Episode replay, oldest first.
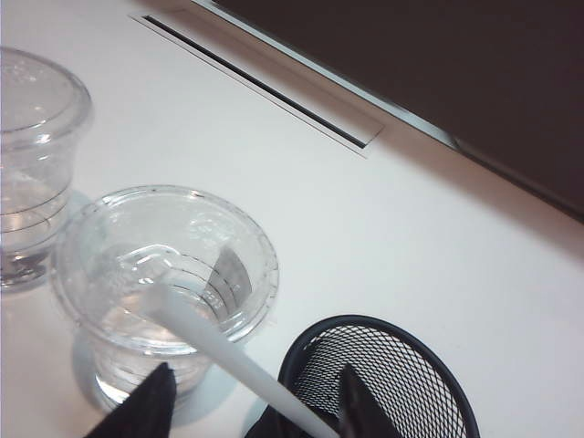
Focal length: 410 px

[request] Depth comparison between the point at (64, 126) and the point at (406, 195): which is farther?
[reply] point at (406, 195)
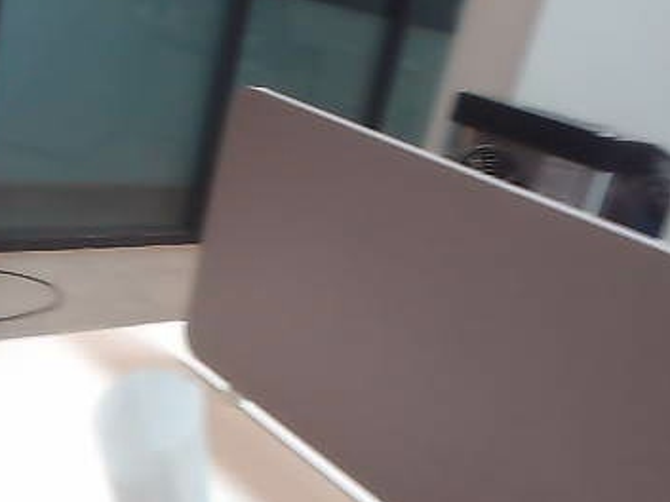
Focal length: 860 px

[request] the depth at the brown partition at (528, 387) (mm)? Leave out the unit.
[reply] 696
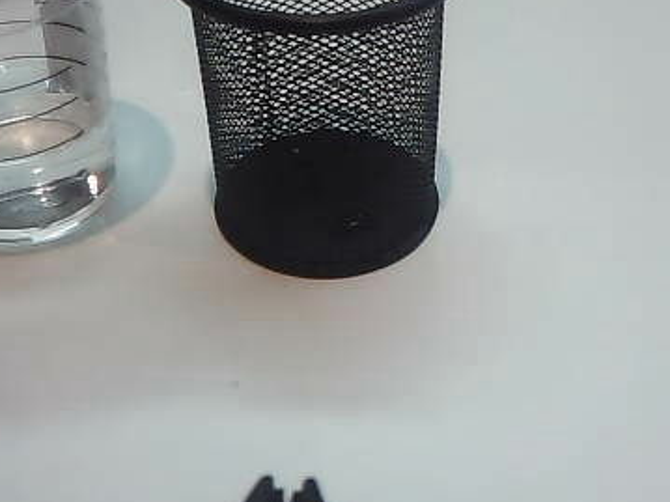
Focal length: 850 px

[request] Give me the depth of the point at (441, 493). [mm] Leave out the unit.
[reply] 231
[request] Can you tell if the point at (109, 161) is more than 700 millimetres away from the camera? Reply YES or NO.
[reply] NO
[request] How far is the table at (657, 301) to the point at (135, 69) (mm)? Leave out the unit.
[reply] 249
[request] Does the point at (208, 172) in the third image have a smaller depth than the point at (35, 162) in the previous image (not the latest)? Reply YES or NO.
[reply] YES
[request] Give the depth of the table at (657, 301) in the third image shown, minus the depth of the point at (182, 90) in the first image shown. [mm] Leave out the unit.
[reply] -212
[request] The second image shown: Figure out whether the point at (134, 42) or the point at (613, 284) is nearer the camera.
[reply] point at (613, 284)
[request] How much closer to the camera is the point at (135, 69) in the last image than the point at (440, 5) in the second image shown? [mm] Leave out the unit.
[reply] 3660
